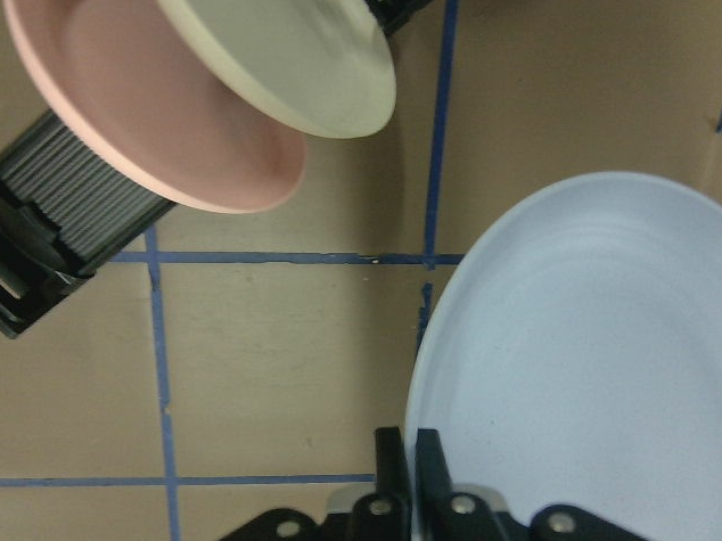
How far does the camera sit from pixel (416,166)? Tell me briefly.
In this image, the depth of pixel (416,166) is roughly 45.3 cm.
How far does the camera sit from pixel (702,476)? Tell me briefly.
In this image, the depth of pixel (702,476) is roughly 21.0 cm.
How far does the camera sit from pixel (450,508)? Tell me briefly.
In this image, the depth of pixel (450,508) is roughly 11.0 cm.
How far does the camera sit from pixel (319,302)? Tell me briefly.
In this image, the depth of pixel (319,302) is roughly 49.4 cm.
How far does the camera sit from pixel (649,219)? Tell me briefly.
In this image, the depth of pixel (649,219) is roughly 19.5 cm.
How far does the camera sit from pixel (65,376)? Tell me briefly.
In this image, the depth of pixel (65,376) is roughly 50.3 cm.
